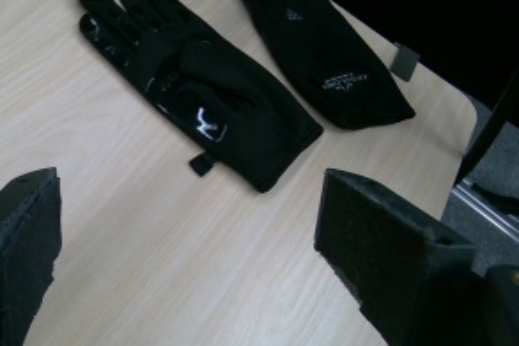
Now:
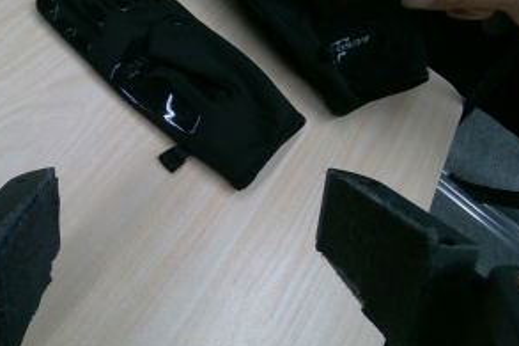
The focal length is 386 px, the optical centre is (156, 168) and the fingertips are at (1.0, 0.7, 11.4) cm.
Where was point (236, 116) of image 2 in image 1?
[259, 125]
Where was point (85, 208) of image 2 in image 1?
[125, 207]
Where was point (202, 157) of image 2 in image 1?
[229, 162]
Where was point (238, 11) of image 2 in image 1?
[256, 32]
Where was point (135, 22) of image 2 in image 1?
[167, 40]
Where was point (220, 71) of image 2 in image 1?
[244, 85]
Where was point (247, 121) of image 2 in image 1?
[269, 130]
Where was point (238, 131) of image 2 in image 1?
[261, 139]
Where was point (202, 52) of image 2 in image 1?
[228, 67]
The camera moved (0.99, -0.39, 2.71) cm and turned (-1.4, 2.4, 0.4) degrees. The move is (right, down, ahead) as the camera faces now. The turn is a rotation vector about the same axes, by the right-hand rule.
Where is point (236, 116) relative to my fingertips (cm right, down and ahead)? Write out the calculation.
In image 1: (259, 125)
Lens distortion: small
Corrected for the turn = (259, 125) rotated by (1.4, -2.4, -0.4) degrees = (242, 115)
Disparity in x = 242 - 236 = 6 px, too small to triangulate
Estimated depth ≈ 25.4 cm
Right of the camera = (x - centre x) · depth / focal length = (236 - 156) · 25.4 / 386 = 5.3 cm
Down from the camera = (y - centre y) · depth / focal length = (116 - 168) · 25.4 / 386 = -3.4 cm
Offset = (right, down, depth) - fingertips = (5.3, -3.4, 25.4) - (1.0, 0.7, 11.4) = (4.3, -4.1, 14.0) cm
Between the fingers? no
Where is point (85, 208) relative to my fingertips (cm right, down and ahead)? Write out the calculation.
In image 1: (125, 207)
Lens distortion: small
Corrected for the turn = (125, 207) rotated by (1.4, -2.4, -0.4) degrees = (109, 198)
Disparity in x = 109 - 85 = 24 px
Pixels from centre = 109 - 156 = -47 px
Depth = (focal length · move right - pixels from centre · move ahead) / disparity = (386 · 0.99 - (-47) · 2.71) / 24 = (382.14 - (-127.37)) / 24 = 509.51 / 24 = 21.2 cm
Right of the camera = (x - centre x) · depth / focal length = (85 - 156) · 21.2 / 386 = -3.9 cm
Down from the camera = (y - centre y) · depth / focal length = (208 - 168) · 21.2 / 386 = 2.2 cm
Offset = (right, down, depth) - fingertips = (-3.9, 2.2, 21.2) - (1.0, 0.7, 11.4) = (-4.9, 1.5, 9.8) cm
Between the fingers? no
